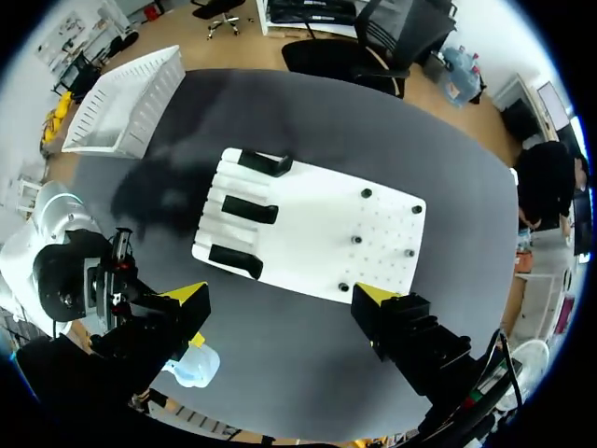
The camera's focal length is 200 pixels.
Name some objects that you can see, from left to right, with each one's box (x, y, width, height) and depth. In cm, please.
- white plastic board: [192, 148, 233, 155]; 23.6 cm
- black handle: [208, 245, 55, 35]; 20.8 cm
- black handle: [221, 195, 58, 29]; 22.1 cm
- black handle: [238, 150, 55, 27]; 23.0 cm

